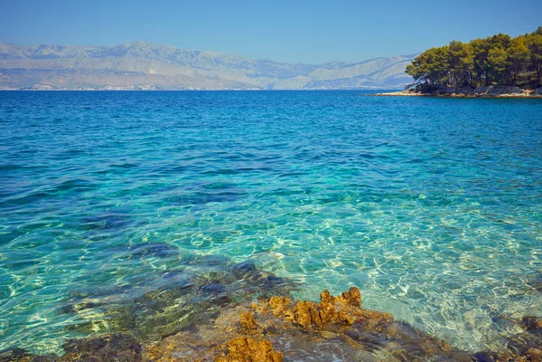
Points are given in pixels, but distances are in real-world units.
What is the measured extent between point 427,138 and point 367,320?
24786 millimetres

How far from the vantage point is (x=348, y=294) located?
6.55m

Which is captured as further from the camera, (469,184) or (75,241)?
(469,184)

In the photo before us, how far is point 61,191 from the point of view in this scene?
44.7 ft

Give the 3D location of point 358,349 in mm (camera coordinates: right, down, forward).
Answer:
(1161, 2244, 5164)

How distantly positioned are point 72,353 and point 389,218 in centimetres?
841

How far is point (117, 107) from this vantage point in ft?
225

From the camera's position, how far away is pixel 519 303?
666 cm

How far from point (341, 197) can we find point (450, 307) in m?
6.67

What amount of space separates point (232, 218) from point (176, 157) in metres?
10.7

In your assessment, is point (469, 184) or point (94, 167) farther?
point (94, 167)

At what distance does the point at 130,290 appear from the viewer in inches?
284

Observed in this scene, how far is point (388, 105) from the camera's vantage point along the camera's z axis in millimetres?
75688

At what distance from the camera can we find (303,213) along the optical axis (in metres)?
11.5

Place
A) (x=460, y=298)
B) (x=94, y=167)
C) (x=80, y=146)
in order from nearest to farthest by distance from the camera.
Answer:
(x=460, y=298) → (x=94, y=167) → (x=80, y=146)

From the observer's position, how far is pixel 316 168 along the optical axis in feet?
58.3

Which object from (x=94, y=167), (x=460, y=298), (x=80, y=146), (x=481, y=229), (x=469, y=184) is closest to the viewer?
(x=460, y=298)

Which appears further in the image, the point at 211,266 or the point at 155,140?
the point at 155,140

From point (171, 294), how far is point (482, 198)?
10479 mm

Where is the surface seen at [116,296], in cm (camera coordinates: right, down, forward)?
(-279, 207, 698)

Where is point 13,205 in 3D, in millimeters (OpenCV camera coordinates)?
(-7914, 762, 11898)

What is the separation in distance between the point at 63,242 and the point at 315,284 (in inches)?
243

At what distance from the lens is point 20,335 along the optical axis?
233 inches
